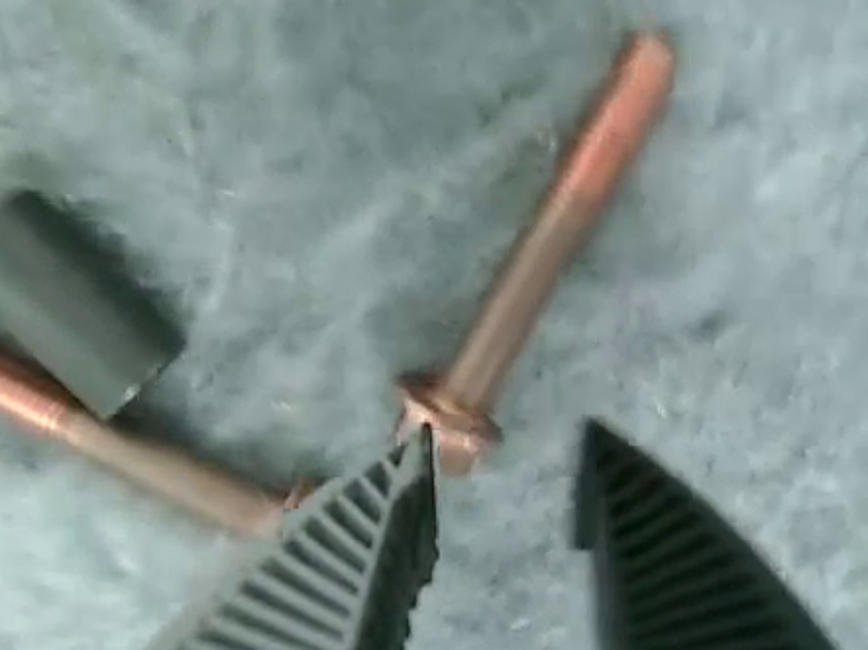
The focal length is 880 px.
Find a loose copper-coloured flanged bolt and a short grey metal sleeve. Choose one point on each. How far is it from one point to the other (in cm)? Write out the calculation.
Loose copper-coloured flanged bolt: at (546, 252), depth ≈ 13.8 cm
Short grey metal sleeve: at (54, 295), depth ≈ 13.9 cm
Offset across the image ≈ 7.7 cm
Depth offset = 13.9 - 13.8 = 0.1 cm
Distance = sqrt(offset across the image^2 + depth offset^2) = sqrt(7.7^2 + 0.1^2) = 7.7 cm
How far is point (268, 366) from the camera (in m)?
0.148
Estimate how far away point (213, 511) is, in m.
0.153
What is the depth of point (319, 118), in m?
0.135
